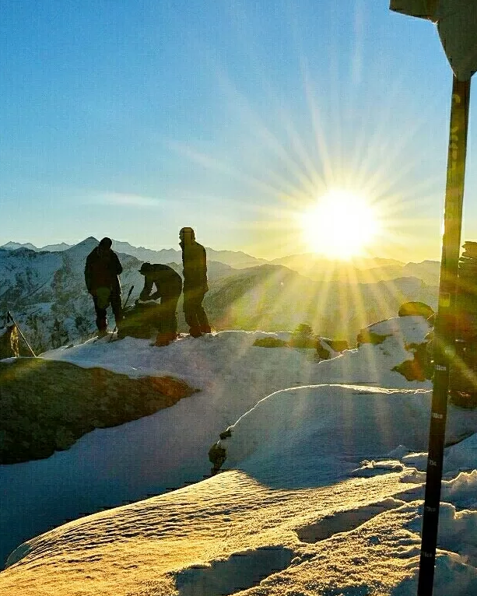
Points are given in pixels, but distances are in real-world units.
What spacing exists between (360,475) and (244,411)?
775cm

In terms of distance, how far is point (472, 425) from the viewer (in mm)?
7658

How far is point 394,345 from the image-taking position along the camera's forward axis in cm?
1577

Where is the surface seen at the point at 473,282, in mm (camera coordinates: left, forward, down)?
(-5104, 11769, -327)

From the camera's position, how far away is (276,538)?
12.0ft

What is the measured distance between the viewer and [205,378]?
1380cm

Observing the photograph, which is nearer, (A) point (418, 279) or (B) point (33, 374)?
(B) point (33, 374)

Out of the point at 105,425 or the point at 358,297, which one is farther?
the point at 358,297

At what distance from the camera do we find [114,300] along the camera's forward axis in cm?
1700

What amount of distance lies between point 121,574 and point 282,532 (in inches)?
42.3

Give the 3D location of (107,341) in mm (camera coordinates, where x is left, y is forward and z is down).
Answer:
(3533, 15504, 1236)

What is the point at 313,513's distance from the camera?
414 cm

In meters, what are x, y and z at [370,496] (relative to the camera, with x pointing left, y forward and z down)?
(-1.06, 4.36, 1.60)

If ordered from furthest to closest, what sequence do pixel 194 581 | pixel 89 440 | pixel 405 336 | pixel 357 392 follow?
pixel 405 336, pixel 89 440, pixel 357 392, pixel 194 581

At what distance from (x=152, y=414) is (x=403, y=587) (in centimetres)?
988

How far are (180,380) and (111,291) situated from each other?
5020 mm

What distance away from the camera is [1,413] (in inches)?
442

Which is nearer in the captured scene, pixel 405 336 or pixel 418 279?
pixel 405 336

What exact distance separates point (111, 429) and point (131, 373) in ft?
4.87

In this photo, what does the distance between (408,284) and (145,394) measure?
6799 cm

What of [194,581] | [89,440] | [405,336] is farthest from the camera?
[405,336]

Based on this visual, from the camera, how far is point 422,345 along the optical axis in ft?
50.6

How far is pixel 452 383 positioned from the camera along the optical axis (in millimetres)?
8859
